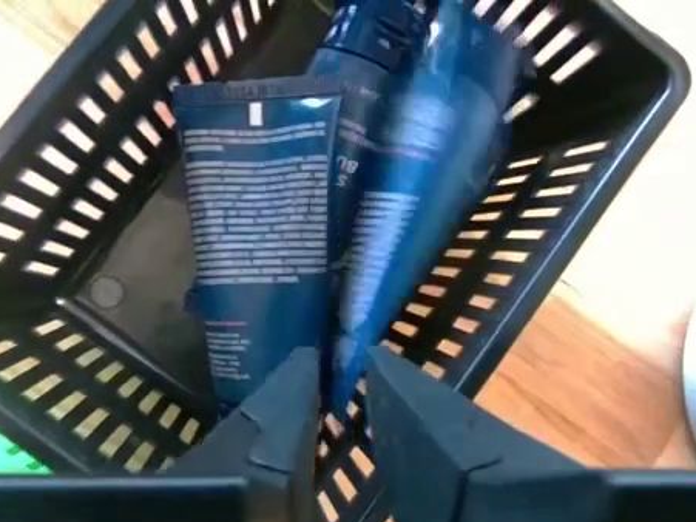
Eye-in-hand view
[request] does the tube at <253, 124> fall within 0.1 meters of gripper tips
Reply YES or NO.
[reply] YES
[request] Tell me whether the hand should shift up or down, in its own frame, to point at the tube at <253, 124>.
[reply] up
